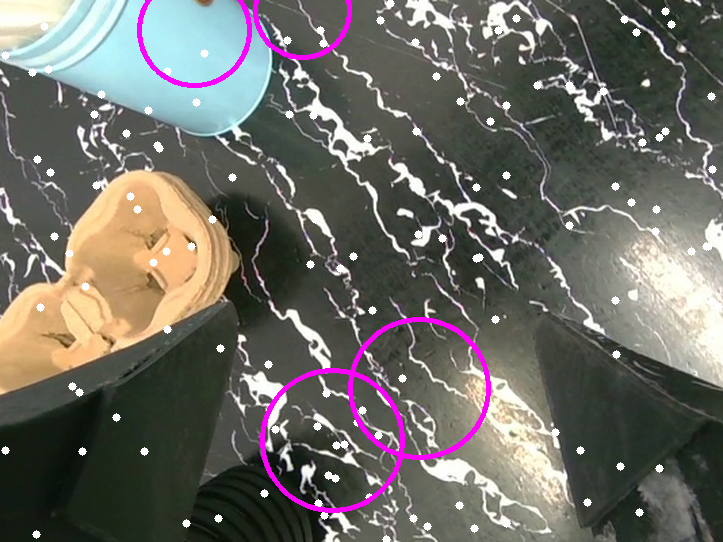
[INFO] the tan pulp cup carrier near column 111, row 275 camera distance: 15 inches
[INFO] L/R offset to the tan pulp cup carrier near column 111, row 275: 8 inches left
